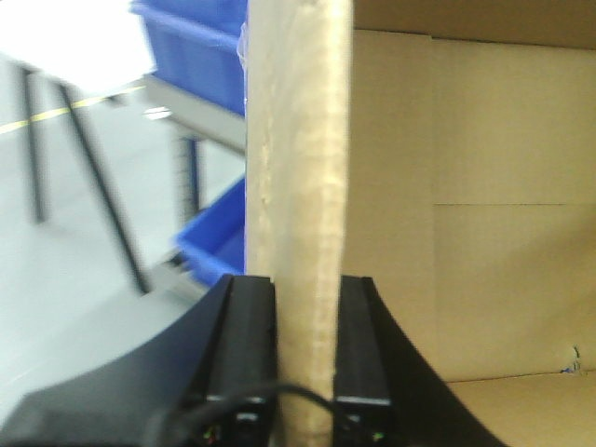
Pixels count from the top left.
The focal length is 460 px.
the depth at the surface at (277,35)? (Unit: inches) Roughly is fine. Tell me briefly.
Close to 4 in.
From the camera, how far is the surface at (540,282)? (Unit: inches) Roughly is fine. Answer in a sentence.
I'd say 14 in.
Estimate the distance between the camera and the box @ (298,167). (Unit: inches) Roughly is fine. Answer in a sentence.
The camera is 3 in from the box @ (298,167).
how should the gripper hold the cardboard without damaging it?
pinch the edge gently, don't crush it
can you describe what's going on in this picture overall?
a brown cardboard wall fills the middle and right of the view, with its edge right up by the dark gripper fingers at the bottom. behind it on the left there are blurry blue bins, a white-topped table with dark legs and a pale grey floor. it looks like some sort of work or storage area.
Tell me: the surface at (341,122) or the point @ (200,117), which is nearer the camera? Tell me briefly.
Looks like the surface at (341,122).
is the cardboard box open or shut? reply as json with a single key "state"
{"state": "open"}
